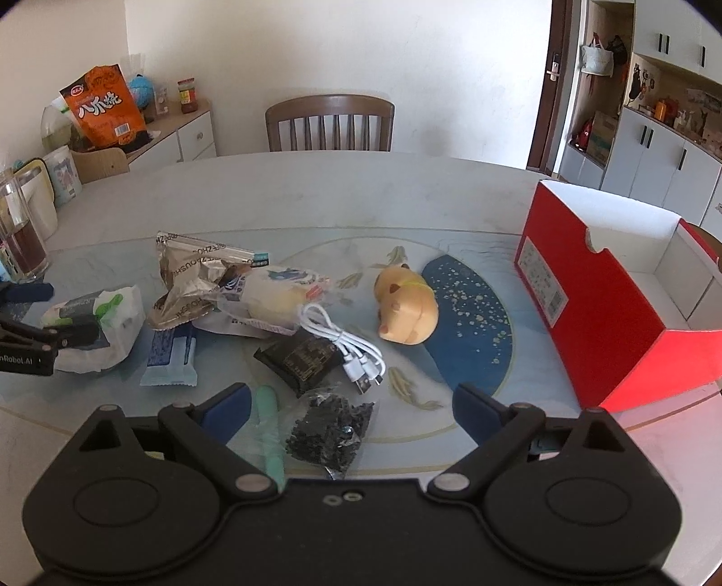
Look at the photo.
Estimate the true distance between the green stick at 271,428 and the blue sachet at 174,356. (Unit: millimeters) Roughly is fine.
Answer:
100 mm
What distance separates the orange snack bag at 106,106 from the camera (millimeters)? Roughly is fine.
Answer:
524 mm
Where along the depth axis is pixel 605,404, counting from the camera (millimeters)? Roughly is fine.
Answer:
200 mm
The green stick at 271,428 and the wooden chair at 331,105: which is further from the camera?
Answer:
the wooden chair
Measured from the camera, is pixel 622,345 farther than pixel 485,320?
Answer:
no
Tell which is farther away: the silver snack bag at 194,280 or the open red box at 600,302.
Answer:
the silver snack bag
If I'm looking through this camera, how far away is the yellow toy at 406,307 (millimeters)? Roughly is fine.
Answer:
242 mm
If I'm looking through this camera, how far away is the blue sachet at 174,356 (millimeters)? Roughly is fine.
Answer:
239 mm
